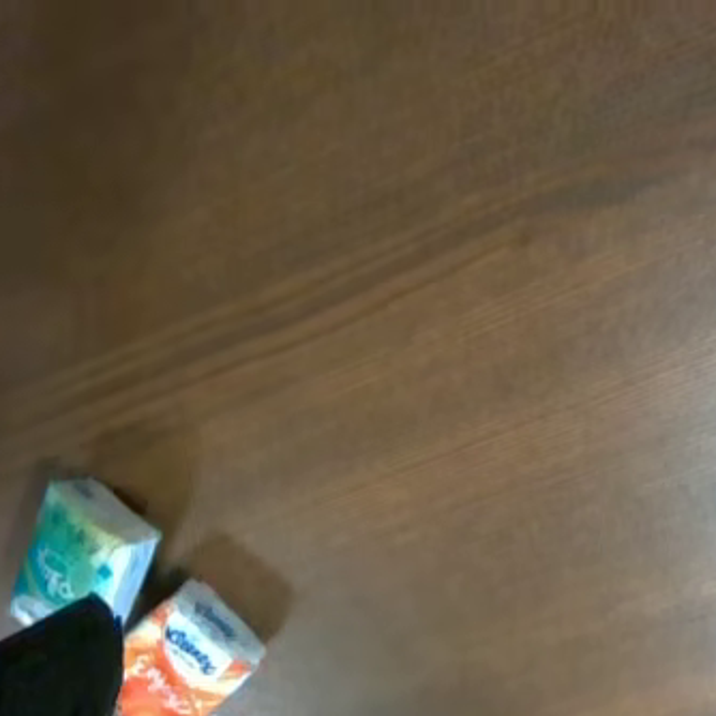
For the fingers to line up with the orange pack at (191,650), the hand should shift 13 cm left.
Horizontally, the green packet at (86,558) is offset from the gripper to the left.
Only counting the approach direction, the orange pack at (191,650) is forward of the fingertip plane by 18 cm.
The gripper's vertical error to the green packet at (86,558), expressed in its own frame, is 12 cm down.
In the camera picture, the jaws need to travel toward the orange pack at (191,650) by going down.
